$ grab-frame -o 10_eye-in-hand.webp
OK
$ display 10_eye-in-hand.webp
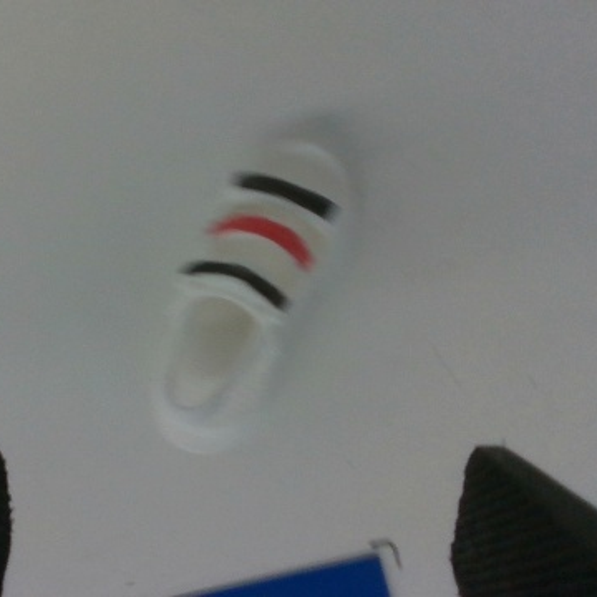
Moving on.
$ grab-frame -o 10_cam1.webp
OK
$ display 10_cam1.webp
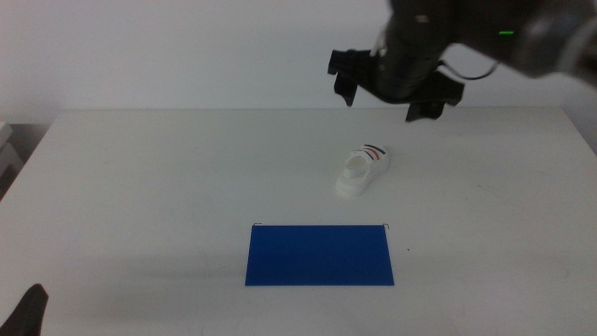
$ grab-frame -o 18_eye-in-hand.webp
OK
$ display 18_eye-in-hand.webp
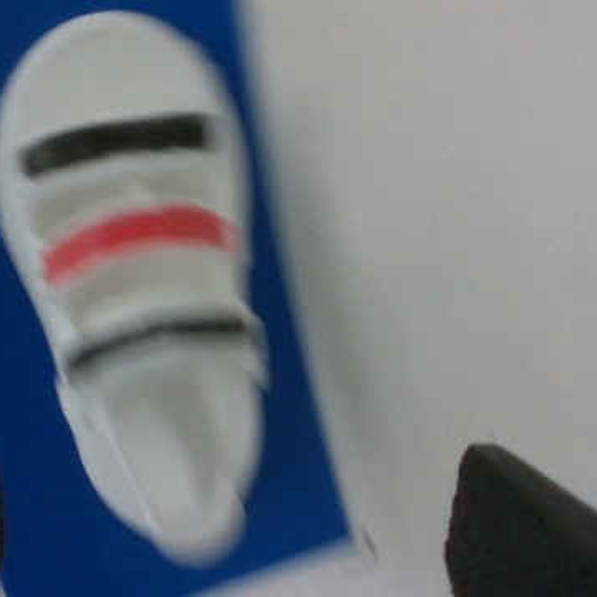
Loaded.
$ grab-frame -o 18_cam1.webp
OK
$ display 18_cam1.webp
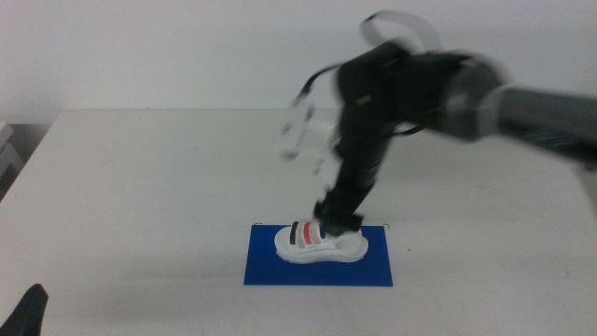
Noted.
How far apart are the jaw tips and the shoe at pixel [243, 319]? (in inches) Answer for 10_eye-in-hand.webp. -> 6.9 inches
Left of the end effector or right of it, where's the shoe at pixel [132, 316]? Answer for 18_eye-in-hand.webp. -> left
